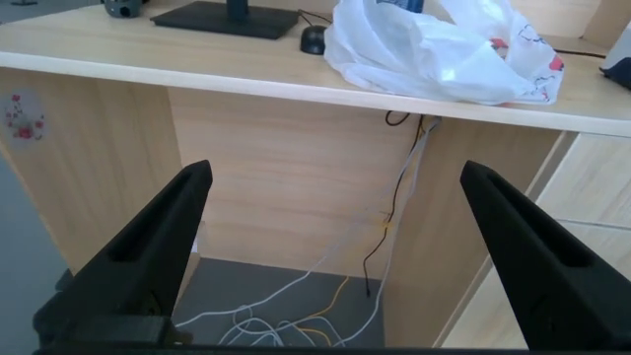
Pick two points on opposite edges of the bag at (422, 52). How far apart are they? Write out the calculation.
True size ≈ 29.4 cm
Opposite edges: (325, 52), (554, 52)
Size in pixels = 554 - 325 = 229 px
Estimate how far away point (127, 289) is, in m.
0.07
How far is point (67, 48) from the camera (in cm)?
41.1
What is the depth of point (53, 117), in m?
0.57
